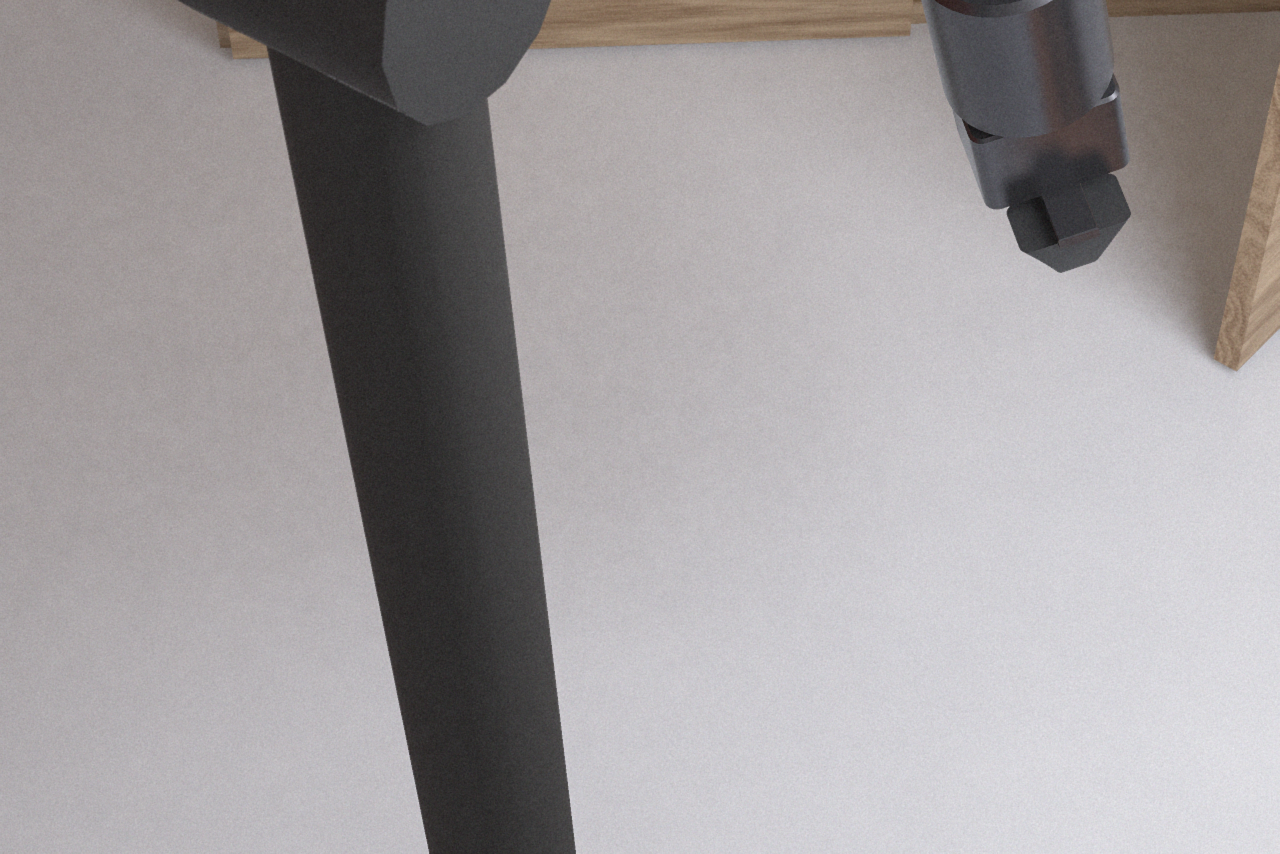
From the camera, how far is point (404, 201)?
583mm
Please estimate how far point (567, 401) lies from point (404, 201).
731mm
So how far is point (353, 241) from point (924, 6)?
364mm
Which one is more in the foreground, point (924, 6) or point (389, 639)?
point (389, 639)
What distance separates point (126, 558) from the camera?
1243mm
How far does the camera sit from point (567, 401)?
1313mm
